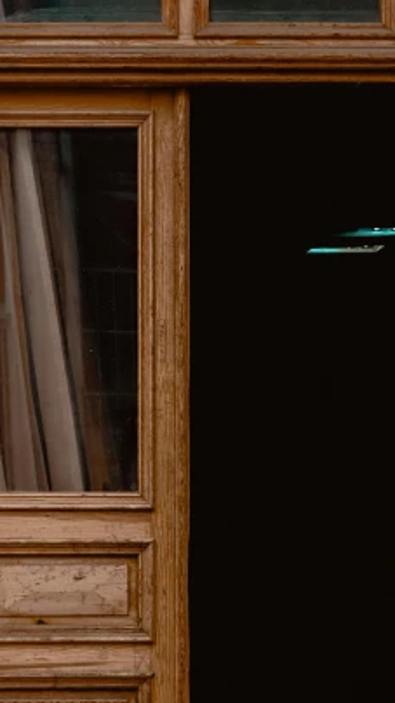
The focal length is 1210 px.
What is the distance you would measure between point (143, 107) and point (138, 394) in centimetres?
97

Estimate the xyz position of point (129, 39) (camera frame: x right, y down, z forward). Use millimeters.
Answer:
(-229, -1052, 3996)

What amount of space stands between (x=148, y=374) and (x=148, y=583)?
68 centimetres

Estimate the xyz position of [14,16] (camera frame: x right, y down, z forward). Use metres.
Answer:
(-0.62, -1.14, 4.02)

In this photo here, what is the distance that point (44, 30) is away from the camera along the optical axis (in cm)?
399

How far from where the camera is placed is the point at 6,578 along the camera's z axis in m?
4.05

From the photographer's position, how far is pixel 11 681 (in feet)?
13.2

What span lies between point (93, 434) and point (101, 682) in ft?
2.64

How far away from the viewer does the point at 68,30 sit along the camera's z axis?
3.99m

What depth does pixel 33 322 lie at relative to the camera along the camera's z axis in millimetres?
4084

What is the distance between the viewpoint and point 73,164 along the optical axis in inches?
161

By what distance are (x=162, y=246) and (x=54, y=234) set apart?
0.37 meters

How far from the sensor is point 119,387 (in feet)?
13.4

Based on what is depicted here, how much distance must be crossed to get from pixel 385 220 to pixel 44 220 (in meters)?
5.62

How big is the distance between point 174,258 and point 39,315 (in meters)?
0.50

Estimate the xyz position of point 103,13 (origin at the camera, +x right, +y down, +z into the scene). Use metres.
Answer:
(-0.32, -1.15, 4.02)

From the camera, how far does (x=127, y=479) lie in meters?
4.08

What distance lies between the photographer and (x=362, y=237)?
395 inches
